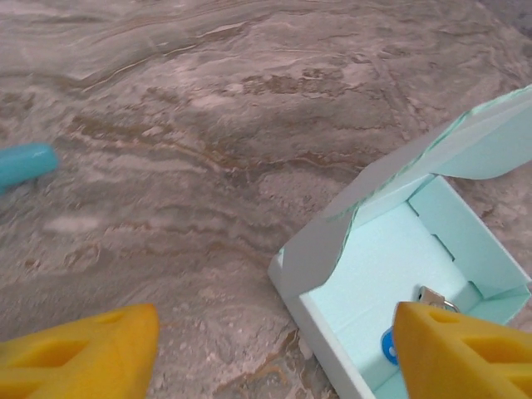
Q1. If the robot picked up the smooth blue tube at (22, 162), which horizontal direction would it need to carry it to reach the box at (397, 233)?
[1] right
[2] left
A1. 1

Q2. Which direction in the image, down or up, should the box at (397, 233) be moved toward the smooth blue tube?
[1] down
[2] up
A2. 2

